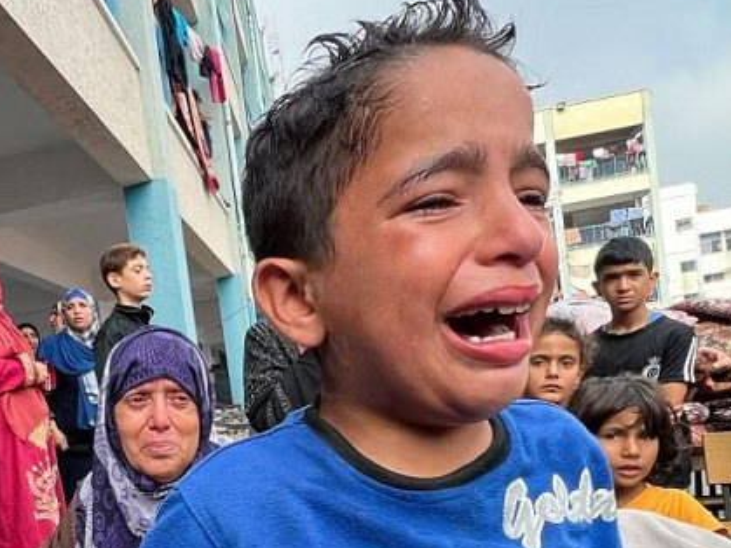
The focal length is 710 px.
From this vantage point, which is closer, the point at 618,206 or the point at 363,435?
the point at 363,435

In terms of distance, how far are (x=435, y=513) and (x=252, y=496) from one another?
18cm

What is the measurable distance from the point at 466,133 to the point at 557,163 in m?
35.7

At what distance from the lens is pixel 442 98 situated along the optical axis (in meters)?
0.69

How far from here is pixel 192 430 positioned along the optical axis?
1.93m

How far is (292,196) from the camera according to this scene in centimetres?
74

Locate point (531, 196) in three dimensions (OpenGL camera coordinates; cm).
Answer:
(16, 8, -74)

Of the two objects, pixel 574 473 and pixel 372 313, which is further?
pixel 574 473

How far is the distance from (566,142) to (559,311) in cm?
3488

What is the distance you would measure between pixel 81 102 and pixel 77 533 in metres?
3.43

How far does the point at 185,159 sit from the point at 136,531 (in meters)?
6.94

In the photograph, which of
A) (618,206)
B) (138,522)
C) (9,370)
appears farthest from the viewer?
(618,206)

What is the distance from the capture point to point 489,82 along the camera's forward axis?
2.35ft

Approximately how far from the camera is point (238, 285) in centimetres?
1281

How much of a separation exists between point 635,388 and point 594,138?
118ft

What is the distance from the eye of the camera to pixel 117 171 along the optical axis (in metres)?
5.75

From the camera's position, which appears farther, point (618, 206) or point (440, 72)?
point (618, 206)

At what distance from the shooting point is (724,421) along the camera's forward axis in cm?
445

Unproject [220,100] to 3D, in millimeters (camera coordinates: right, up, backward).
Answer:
(-2359, 2789, -11333)

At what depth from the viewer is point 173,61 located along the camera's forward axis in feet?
27.6

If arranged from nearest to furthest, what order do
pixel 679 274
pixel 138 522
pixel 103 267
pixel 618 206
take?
pixel 138 522 → pixel 103 267 → pixel 618 206 → pixel 679 274

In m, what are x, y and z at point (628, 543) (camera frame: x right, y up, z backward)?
(0.62, -0.65, -1.79)

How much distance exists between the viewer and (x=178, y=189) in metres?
7.35
